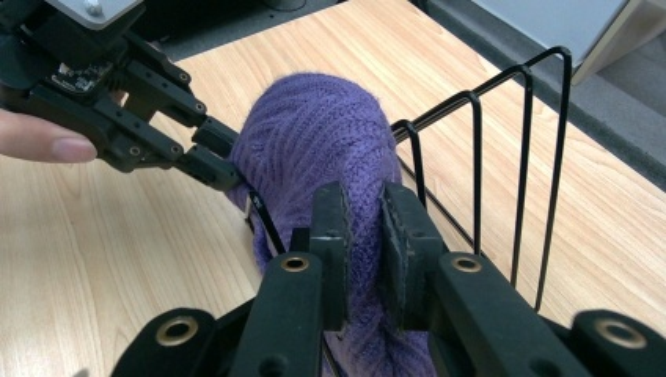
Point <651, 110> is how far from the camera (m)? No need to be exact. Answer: About 1.16 m
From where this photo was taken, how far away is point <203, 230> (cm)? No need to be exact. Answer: About 30 cm
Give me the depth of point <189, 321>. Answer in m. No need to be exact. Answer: About 0.06 m
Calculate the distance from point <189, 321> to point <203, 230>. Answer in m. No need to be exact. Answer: About 0.26 m
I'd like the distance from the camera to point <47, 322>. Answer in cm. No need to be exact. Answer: About 26 cm
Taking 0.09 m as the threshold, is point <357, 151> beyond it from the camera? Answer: Yes
